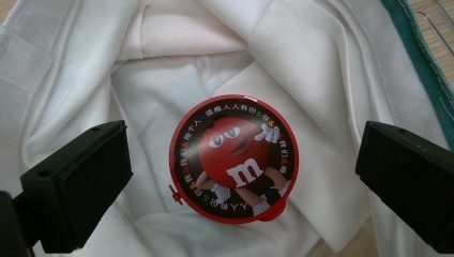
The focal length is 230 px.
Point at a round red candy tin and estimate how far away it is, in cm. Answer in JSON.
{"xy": [233, 149], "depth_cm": 11.3}
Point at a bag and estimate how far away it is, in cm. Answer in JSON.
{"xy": [112, 60], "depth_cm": 16.5}
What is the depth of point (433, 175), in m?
0.065
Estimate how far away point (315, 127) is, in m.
0.189
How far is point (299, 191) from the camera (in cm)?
17.0
